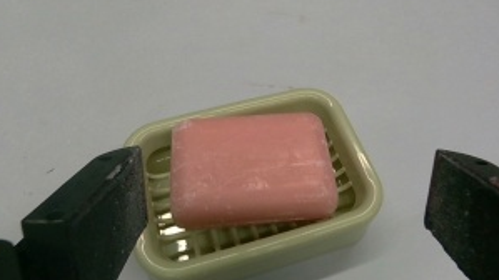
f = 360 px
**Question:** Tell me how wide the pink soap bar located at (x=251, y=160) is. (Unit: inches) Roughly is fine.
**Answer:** About 2 in.

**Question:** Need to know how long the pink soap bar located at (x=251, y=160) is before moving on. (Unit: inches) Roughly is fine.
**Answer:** About 3 in.

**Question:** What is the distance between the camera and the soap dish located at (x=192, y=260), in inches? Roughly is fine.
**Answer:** About 6 in.

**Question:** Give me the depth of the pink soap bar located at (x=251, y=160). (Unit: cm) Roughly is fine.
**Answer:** About 17 cm.

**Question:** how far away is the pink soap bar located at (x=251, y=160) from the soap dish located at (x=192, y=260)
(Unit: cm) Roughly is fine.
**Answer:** About 5 cm.

